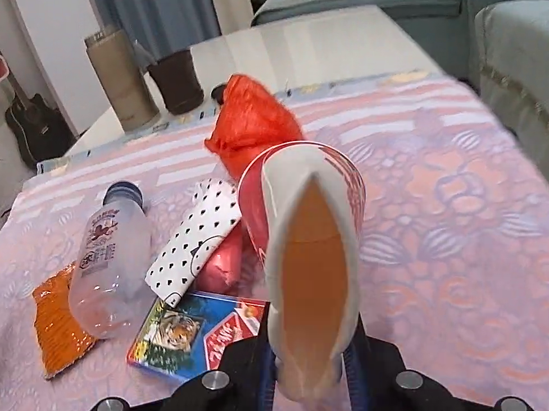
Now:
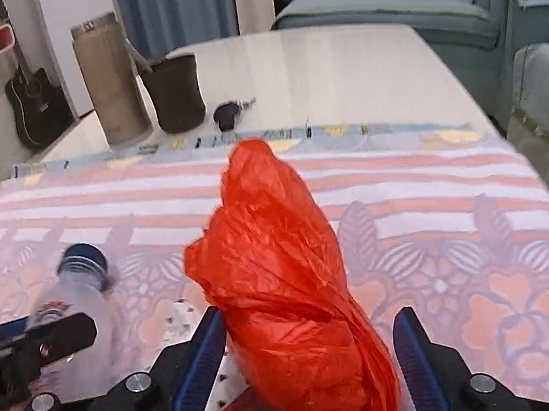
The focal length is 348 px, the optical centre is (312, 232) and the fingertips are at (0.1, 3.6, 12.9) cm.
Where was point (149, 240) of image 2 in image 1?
[172, 179]
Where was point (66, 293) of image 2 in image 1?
[114, 206]
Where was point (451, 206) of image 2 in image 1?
[397, 117]
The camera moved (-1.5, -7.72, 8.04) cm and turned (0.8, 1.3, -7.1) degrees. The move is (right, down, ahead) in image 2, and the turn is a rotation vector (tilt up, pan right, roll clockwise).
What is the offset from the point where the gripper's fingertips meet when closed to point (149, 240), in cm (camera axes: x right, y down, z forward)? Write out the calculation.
Same point in image 1: (172, 179)
Lens distortion: too large to triangulate
Depth by eye ≈ 26.3 cm
Right of the camera ≈ -13.4 cm
Down from the camera ≈ 0.6 cm
Offset = (right, down, depth) - fingertips = (-13.4, 0.6, 26.3) - (0.1, 3.6, 12.9) = (-13.5, -3.0, 13.4) cm
Between the fingers? no
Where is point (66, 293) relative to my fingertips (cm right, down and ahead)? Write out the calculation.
Same point in image 1: (114, 206)
Lens distortion: too large to triangulate
Depth by eye ≈ 17.2 cm
Right of the camera ≈ -15.2 cm
Down from the camera ≈ 3.8 cm
Offset = (right, down, depth) - fingertips = (-15.2, 3.8, 17.2) - (0.1, 3.6, 12.9) = (-15.3, 0.2, 4.3) cm
Between the fingers? no
